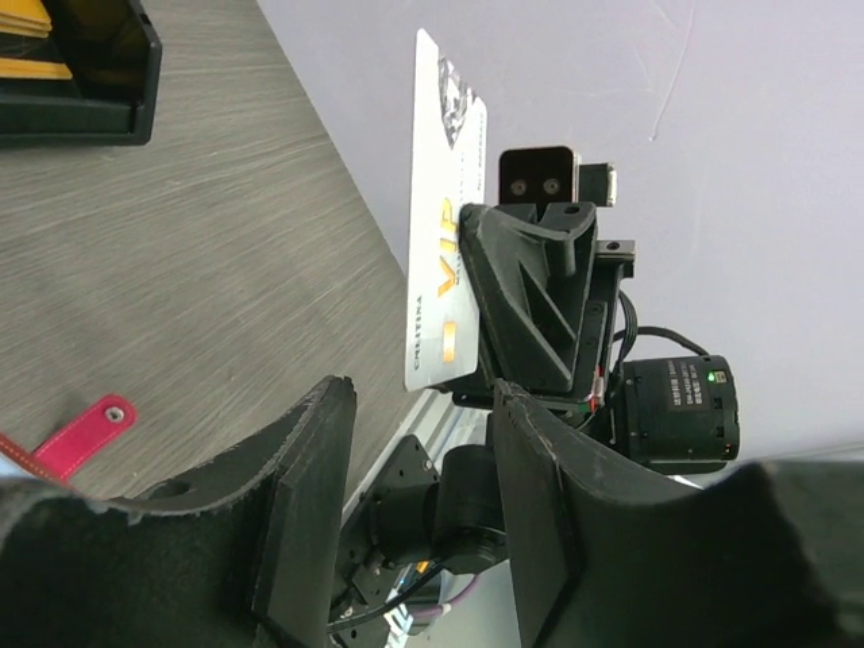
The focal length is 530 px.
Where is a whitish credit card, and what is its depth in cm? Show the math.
Position in the image: (448, 155)
Edges: (440, 382), (452, 66)
Size in pixels = √((452 - 440)² + (382 - 66)²) = 316 px
Physical size ≈ 8.4 cm
Distance from the camera = focal length · physical size / size in pixels = 530 · 8.4 / 316 = 14.1 cm
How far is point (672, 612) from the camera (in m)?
0.048
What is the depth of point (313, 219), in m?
0.530
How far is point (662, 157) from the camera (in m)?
0.532
